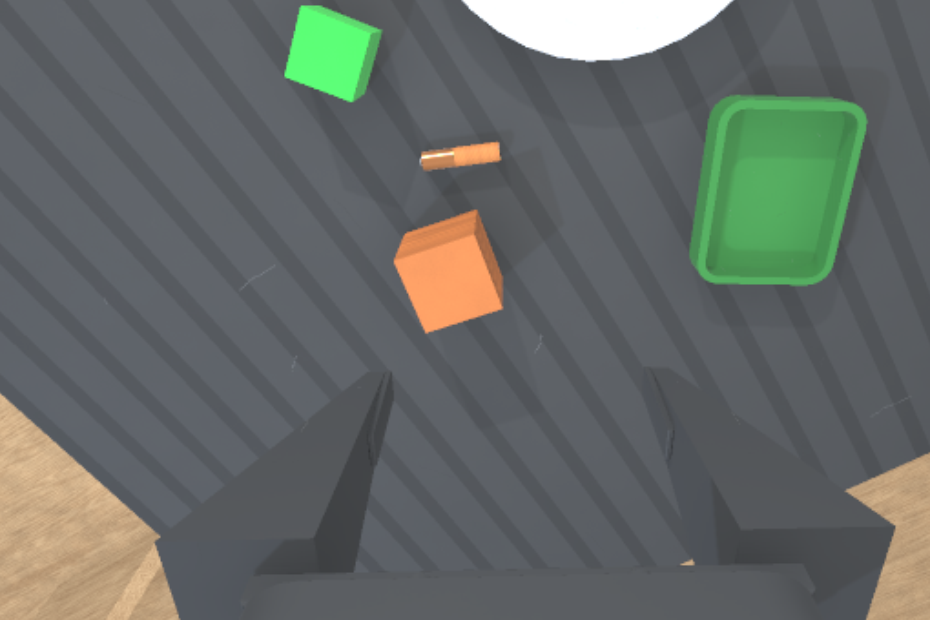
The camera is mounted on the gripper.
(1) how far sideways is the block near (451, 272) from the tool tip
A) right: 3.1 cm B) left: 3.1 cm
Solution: B)
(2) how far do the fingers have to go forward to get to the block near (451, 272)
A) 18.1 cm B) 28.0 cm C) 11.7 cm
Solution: A)
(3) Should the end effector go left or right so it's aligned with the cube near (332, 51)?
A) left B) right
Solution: A)
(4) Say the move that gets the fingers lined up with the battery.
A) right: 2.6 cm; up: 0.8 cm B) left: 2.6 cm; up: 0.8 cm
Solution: B)
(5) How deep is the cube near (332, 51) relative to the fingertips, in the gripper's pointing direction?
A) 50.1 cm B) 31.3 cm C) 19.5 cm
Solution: C)
